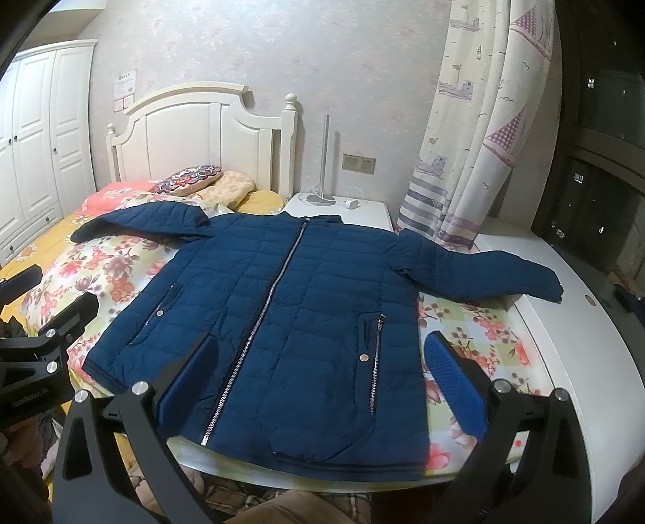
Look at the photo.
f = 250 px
Could you estimate how far the spot at (146,113) is from the camera? Report lengths in centimetres. Roughly is fine. Tell me briefly. -> Depth: 112 cm.
Guess how far the navy quilted jacket seen at (290,319) is from the lens. Report lengths in centimetres. Roughly is fine. Tell me briefly. -> Maybe 39 cm.
Give me the range from the camera to the spot at (241,350). Report lengths in centimetres. Roughly is fine. Tell me briefly. -> Somewhere near 33 cm.
